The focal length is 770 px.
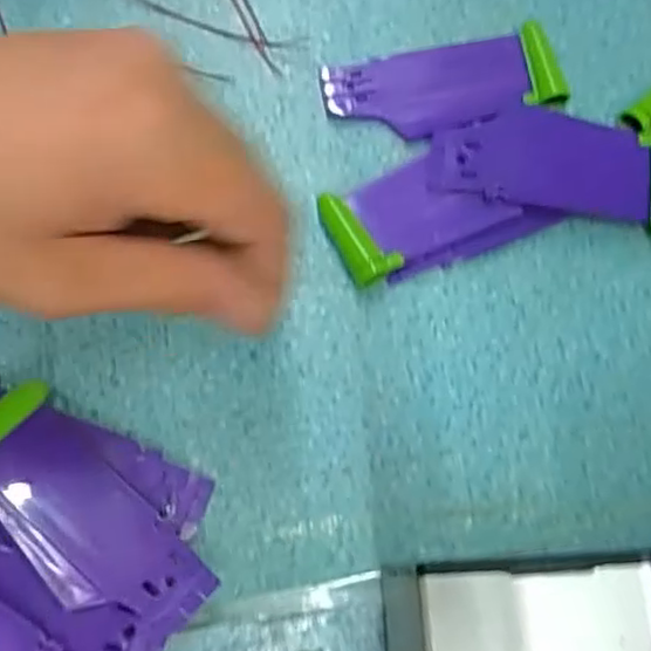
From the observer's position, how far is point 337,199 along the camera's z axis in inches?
10.95

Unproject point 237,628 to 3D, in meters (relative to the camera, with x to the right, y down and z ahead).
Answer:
(-0.027, 0.093, 0.240)

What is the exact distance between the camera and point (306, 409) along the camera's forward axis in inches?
10.45

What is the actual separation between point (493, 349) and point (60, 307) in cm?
15.2

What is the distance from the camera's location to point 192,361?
0.268 meters

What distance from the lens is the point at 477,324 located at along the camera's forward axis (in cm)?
27.9

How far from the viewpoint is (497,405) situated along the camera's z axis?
0.885 feet

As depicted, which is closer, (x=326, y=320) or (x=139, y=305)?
(x=139, y=305)

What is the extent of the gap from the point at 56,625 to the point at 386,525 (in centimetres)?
10.4

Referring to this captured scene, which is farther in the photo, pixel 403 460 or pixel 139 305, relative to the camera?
pixel 403 460

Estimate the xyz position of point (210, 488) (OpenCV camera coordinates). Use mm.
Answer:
(-38, 54, 255)

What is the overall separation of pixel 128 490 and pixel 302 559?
6.0 cm

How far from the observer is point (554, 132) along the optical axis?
0.286 meters

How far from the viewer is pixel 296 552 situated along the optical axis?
9.87 inches

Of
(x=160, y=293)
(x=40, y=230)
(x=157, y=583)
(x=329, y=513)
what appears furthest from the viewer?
(x=329, y=513)

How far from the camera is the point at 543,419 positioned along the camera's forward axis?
268 millimetres

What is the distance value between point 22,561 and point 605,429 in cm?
19.1

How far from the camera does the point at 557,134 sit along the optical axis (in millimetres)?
286

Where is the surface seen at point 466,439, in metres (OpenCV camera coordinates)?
(0.048, 0.039, 0.265)

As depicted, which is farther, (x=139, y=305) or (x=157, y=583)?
(x=157, y=583)

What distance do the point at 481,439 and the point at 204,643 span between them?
0.363 feet

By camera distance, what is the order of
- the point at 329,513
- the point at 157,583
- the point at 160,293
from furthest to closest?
the point at 329,513 > the point at 157,583 > the point at 160,293

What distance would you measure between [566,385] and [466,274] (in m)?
0.052
